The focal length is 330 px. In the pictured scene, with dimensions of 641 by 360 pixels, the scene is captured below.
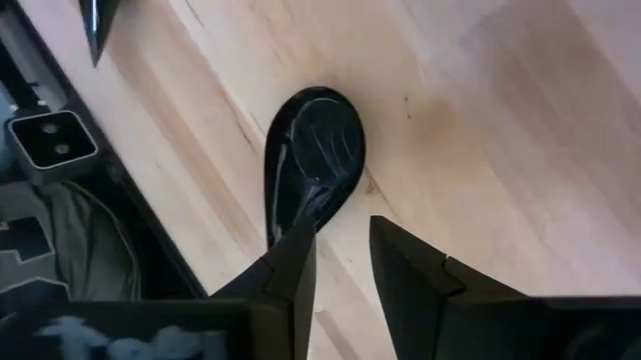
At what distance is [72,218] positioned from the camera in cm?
58.9

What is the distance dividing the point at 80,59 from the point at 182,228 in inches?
5.99

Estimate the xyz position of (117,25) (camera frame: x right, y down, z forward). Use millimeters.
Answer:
(-131, -100, 211)

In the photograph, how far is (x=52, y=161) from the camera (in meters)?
0.23

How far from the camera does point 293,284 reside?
0.06 meters

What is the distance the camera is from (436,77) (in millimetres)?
121

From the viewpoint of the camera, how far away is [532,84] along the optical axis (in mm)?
106

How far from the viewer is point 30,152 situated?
0.23 m

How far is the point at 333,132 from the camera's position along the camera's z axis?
140 millimetres

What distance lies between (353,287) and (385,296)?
0.293 feet

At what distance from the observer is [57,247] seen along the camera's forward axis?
1.881 ft

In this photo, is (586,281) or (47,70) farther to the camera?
(47,70)

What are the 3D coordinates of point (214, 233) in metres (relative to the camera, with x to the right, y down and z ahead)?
(-0.073, 0.039, 0.230)

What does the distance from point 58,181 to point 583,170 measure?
0.31 metres

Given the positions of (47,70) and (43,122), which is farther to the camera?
(47,70)

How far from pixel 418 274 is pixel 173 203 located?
8.60 inches

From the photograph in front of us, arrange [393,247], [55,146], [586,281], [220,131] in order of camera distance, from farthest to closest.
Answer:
[55,146]
[220,131]
[586,281]
[393,247]

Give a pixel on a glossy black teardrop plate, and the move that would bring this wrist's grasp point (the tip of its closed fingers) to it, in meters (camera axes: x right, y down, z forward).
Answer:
[312, 158], offset (-0.013, -0.027, 0.034)
